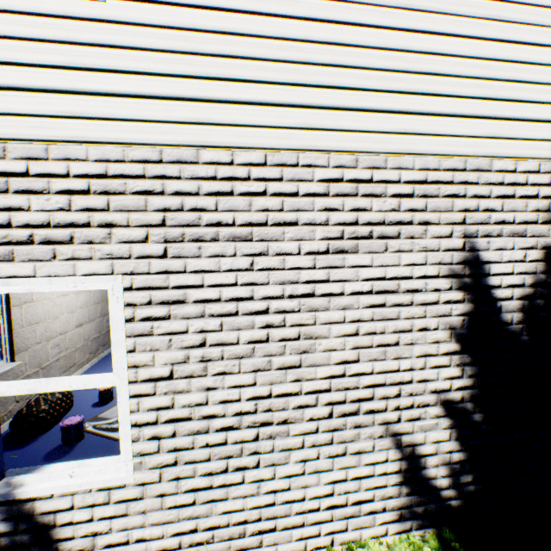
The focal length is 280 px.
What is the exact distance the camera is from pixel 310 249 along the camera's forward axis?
7.40 feet

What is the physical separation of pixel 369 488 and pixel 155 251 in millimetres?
2740

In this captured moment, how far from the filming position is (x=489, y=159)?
8.11 feet

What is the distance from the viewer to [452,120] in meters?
2.39

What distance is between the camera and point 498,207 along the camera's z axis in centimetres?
251

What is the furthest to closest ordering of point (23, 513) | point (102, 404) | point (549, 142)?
point (102, 404) → point (549, 142) → point (23, 513)

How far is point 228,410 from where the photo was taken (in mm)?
2221

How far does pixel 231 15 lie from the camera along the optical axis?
6.78 feet

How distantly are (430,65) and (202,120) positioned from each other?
1.98m

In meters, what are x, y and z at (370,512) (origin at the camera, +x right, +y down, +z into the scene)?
(0.85, 2.13, 2.47)

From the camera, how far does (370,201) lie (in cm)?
232

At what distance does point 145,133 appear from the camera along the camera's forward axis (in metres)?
2.02

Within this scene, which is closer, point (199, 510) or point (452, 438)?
point (199, 510)

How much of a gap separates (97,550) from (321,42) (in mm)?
4323

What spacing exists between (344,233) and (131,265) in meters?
1.69

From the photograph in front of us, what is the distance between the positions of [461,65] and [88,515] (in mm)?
4748

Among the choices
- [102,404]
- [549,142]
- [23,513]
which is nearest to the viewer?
[23,513]

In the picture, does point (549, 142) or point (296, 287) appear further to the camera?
point (549, 142)

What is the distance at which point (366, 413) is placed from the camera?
7.92 ft

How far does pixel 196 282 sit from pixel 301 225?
37.3 inches

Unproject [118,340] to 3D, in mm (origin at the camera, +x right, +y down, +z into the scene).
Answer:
(-1168, 483, 2049)

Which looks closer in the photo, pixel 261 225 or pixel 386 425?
pixel 261 225

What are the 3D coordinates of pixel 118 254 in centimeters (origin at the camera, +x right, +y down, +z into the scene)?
(-116, -16, 203)
